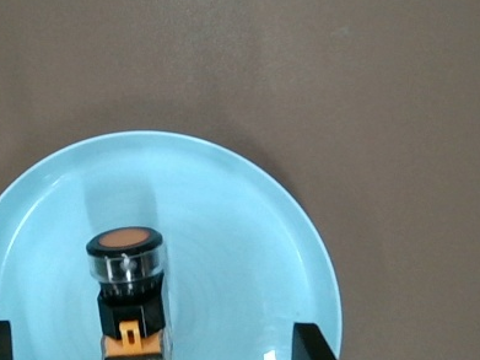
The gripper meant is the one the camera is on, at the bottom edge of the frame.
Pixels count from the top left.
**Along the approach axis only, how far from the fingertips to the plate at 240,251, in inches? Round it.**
3

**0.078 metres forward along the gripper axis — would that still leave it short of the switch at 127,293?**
no

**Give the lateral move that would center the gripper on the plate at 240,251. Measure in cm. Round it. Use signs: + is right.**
+4

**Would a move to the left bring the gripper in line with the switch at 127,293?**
yes

